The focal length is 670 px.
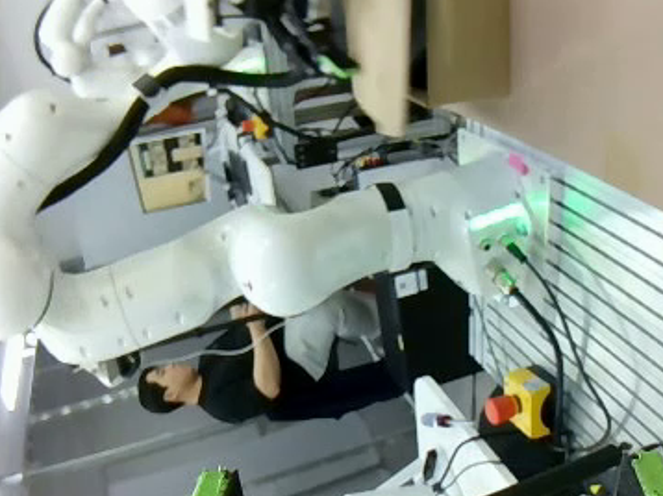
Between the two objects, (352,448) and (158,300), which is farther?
(352,448)

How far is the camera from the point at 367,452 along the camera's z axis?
4.013 m

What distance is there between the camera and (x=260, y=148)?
2485mm

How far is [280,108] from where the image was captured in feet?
7.396

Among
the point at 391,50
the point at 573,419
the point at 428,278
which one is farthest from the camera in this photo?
the point at 428,278

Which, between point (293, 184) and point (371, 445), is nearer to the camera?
point (293, 184)

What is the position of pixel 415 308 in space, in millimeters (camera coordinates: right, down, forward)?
(285, 203, 2270)

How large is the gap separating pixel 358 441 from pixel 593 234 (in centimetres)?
357.8

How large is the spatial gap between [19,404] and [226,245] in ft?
13.847

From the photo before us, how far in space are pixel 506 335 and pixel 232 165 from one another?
2.212 metres

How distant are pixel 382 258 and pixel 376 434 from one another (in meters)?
3.524

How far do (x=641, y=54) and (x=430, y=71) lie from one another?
0.197 meters

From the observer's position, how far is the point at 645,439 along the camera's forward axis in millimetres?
716

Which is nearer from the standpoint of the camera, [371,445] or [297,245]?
[297,245]

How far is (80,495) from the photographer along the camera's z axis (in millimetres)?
3725

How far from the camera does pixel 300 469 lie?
392.2 centimetres

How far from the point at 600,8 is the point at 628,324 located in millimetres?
404

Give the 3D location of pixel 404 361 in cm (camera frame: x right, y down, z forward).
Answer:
(25.3, 39.6, 231.9)

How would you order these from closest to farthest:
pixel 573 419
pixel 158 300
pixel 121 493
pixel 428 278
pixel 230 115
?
pixel 158 300 → pixel 573 419 → pixel 428 278 → pixel 230 115 → pixel 121 493

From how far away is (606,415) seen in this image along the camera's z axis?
0.789 m

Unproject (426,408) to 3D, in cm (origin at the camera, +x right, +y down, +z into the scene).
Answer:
(15.8, 26.7, 109.7)

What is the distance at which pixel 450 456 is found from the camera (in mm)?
993

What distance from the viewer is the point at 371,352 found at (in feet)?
9.933
